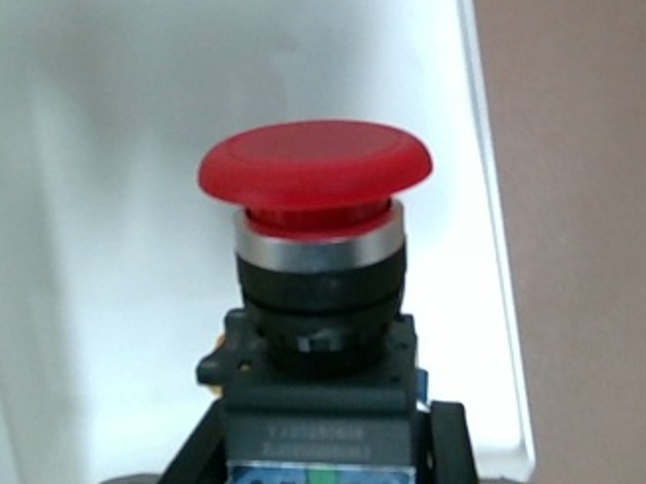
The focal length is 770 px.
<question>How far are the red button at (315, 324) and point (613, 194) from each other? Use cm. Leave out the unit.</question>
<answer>29.2</answer>
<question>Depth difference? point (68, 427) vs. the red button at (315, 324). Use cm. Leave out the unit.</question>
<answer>13.3</answer>
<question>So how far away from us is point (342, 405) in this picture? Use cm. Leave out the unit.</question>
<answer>12.7</answer>
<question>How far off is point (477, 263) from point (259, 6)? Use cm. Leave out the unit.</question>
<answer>10.4</answer>
